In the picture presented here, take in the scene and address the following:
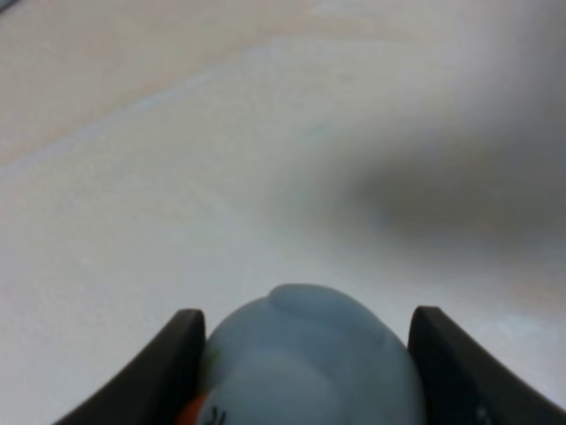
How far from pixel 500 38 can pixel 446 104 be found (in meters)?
0.034

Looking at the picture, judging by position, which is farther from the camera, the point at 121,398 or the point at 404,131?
the point at 404,131

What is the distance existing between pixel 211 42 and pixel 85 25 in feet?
0.180

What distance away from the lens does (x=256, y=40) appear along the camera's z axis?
0.231 metres

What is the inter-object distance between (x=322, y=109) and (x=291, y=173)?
3.1cm

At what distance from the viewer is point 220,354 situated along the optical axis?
10.8 cm

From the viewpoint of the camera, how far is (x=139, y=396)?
85mm

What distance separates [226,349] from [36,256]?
169mm

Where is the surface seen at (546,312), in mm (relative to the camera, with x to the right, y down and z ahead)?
(119, 47, 245)

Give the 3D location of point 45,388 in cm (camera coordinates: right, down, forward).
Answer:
(-10.9, 8.3, 25.1)

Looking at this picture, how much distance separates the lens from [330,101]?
0.766 feet

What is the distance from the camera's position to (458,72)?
23.0 centimetres

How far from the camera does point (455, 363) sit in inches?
3.88

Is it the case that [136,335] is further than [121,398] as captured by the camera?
Yes

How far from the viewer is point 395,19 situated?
0.747 feet

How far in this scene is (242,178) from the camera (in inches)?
9.40

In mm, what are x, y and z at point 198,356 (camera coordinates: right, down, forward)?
(-17, 31, 113)

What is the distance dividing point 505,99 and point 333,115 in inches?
2.87

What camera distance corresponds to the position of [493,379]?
0.298 ft

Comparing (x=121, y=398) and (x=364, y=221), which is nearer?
(x=121, y=398)

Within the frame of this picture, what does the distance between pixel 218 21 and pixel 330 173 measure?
8.0cm
